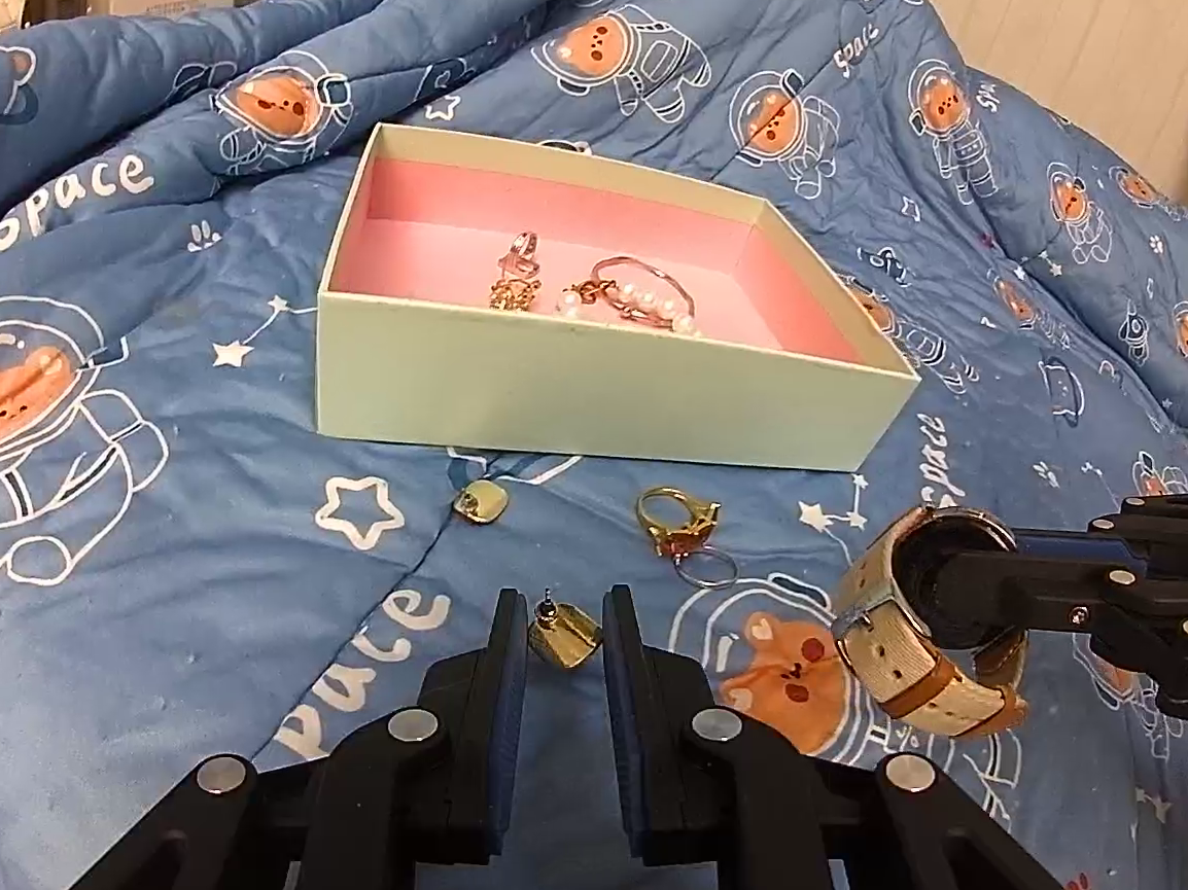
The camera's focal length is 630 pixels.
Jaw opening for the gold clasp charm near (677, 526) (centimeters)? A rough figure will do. 2 centimeters.
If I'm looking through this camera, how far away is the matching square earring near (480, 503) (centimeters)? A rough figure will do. 17 centimeters.
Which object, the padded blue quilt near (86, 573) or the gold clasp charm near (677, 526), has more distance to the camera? The gold clasp charm.
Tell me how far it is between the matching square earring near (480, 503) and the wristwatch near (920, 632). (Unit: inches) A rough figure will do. 5 inches.
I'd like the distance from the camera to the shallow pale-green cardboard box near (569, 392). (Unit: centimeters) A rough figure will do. 18 centimeters.
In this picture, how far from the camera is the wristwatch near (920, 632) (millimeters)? 107 millimeters.
